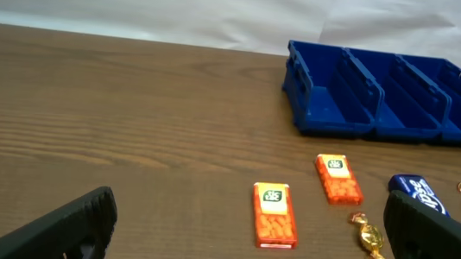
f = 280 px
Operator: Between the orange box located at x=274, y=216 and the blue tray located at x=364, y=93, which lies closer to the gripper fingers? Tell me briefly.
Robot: Closest is the orange box.
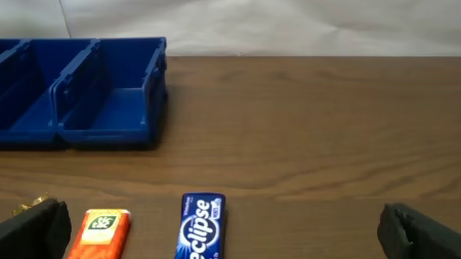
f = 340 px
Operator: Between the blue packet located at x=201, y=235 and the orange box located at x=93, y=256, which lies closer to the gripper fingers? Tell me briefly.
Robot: Closest is the blue packet.
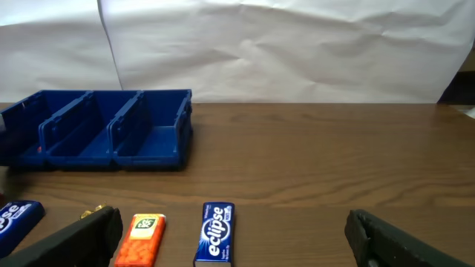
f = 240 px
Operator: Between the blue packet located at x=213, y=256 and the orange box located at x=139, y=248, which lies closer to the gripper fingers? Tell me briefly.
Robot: Closest is the blue packet.
